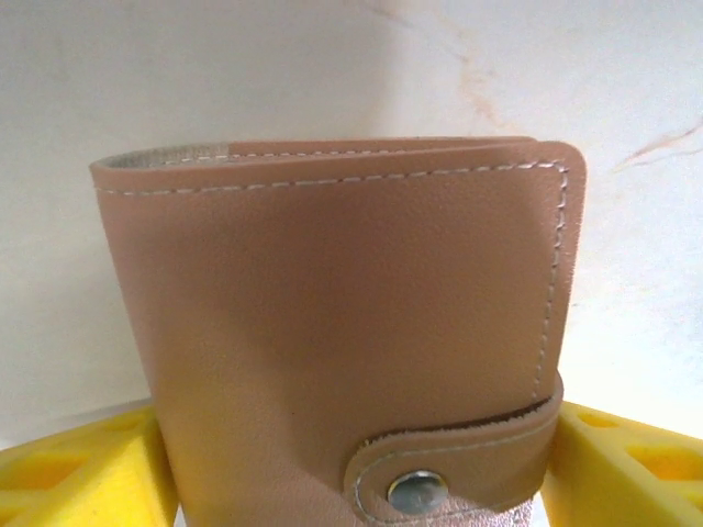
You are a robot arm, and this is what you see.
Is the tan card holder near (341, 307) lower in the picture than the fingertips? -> No.
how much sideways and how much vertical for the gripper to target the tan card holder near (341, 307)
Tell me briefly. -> Just 3 mm to the left and 37 mm up.
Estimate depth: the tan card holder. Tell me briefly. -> The tan card holder sits about 66 mm away.
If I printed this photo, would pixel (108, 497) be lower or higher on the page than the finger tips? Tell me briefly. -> Pixel (108, 497) is lower in the photo.
